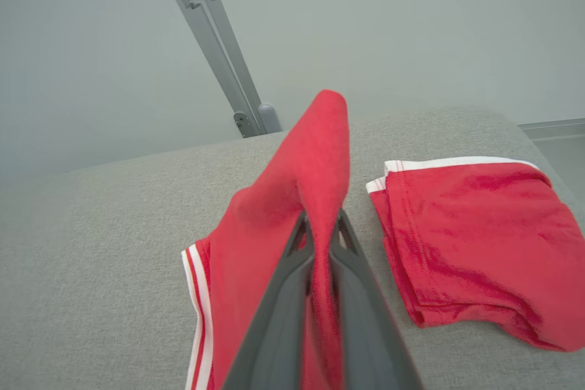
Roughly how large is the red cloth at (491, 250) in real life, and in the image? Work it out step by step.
Physical span ≈ 15.8 cm
Endpoints: (458, 157), (524, 340)
Span in the image = √((524 - 458)² + (340 - 157)²) = 195 px
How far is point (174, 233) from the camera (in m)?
0.299
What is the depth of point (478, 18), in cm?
48.8
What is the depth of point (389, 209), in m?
0.235
